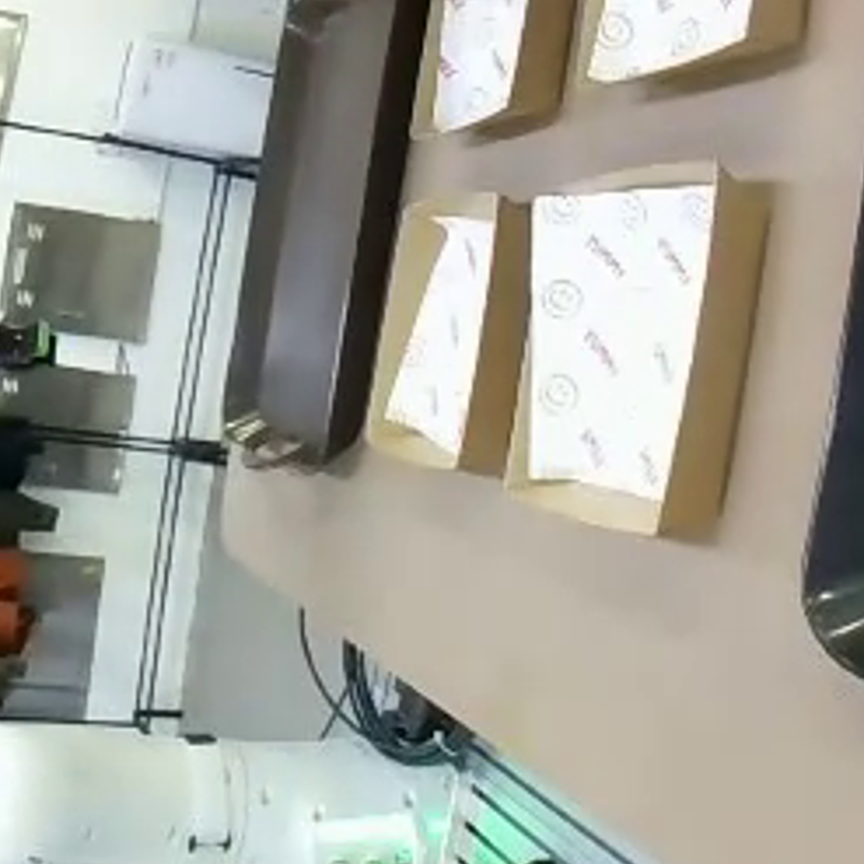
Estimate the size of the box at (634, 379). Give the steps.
True size: about 15.1 cm
Opposite edges: (620, 528), (655, 169)
Apparent size = sqrt((655 - 620)^2 + (528 - 169)^2) = 361 px
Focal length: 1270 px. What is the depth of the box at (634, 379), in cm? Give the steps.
Distance from the camera = focal length * true size / apparent size = 1270 * 15.1 / 361 = 53.1 cm
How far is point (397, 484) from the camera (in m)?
0.781
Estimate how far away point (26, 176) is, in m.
4.112
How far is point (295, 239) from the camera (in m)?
1.009
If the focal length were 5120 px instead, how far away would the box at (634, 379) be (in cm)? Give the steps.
Distance from the camera = focal length * true size / apparent size = 5120 * 15.1 / 361 = 214.2 cm
